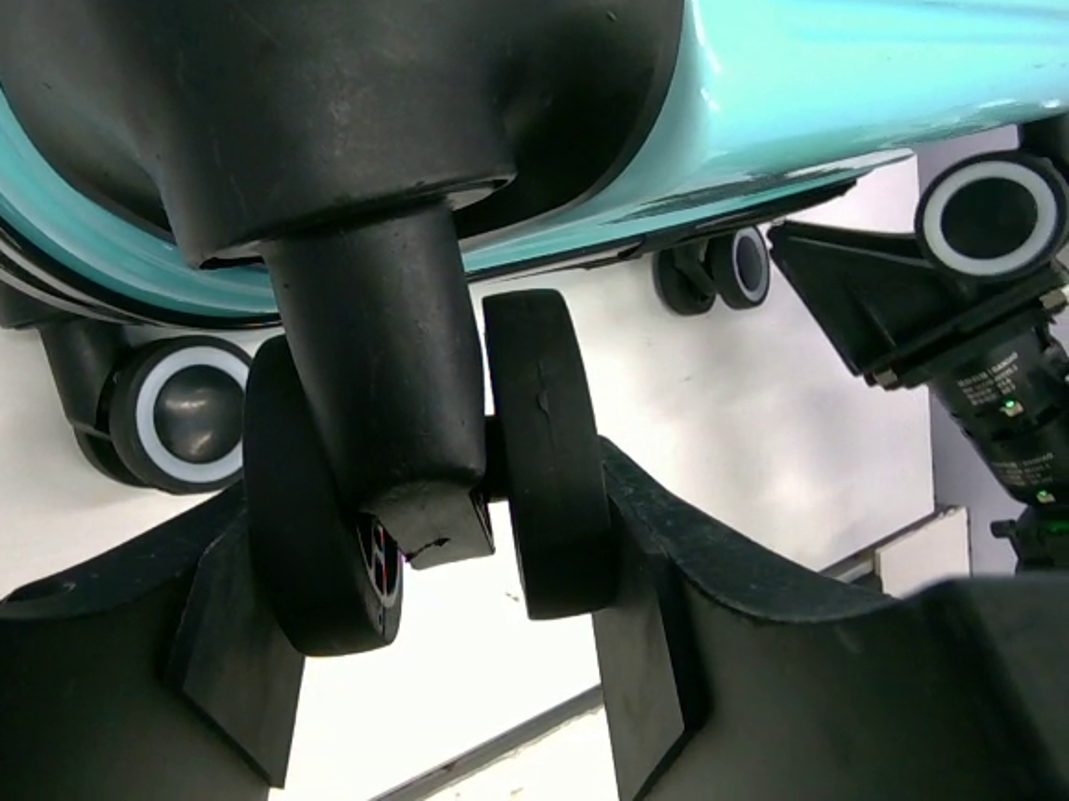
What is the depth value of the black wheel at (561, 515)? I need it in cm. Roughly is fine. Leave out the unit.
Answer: 10
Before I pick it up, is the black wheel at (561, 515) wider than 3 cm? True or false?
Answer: false
